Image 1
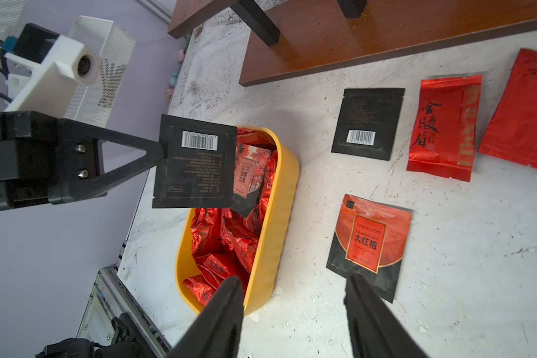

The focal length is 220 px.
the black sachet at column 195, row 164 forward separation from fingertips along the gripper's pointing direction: 0.147 m
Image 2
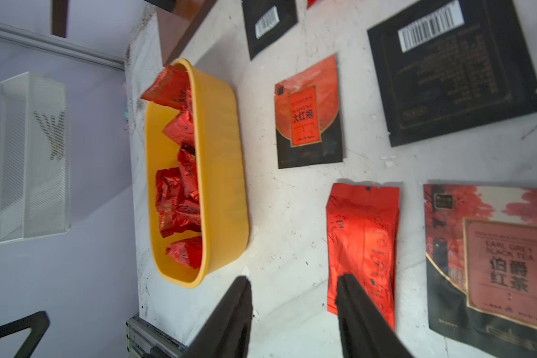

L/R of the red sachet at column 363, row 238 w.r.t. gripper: right
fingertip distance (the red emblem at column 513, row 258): 0.122 m
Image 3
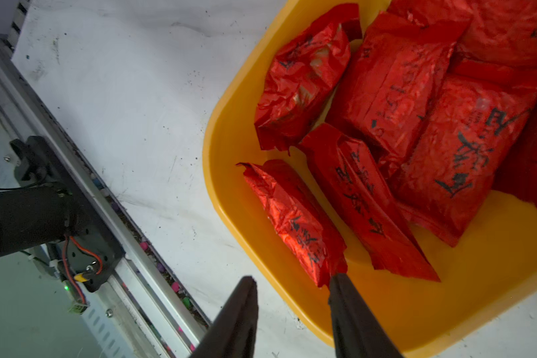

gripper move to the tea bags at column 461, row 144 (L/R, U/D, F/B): right: 0.092 m, up: 0.040 m, forward: 0.051 m
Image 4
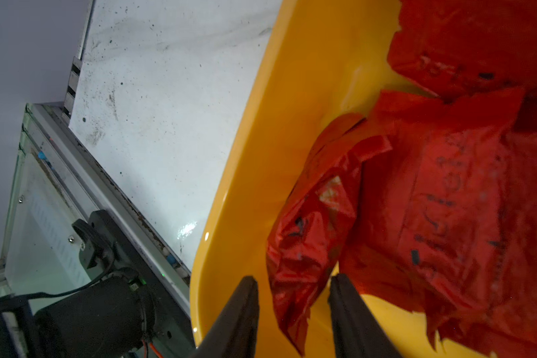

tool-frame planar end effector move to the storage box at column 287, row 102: left: 0.003 m, up: 0.066 m
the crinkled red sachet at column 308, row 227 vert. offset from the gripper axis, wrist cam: up: 0.027 m
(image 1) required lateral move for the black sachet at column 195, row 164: left
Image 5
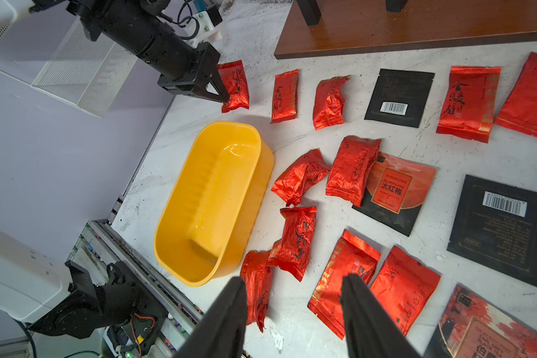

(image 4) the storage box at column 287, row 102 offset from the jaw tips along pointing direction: 0.031 m
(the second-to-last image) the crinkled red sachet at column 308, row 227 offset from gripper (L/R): right: 0.006 m
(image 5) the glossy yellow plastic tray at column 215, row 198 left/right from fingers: left: 0.154 m
